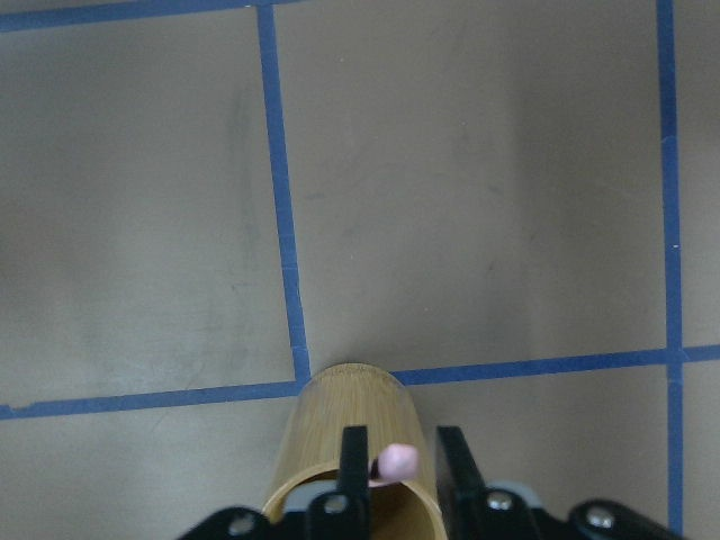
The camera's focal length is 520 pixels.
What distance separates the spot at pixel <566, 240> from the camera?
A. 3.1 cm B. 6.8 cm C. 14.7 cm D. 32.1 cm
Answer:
D
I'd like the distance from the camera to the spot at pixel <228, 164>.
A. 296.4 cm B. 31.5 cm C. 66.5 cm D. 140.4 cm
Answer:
B
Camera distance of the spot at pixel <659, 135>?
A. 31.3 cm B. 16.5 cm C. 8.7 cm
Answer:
A
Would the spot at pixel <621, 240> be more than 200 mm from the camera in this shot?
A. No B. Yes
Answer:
B
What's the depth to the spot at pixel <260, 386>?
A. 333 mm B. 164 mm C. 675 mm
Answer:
A
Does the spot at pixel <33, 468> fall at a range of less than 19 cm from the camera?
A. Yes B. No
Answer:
B
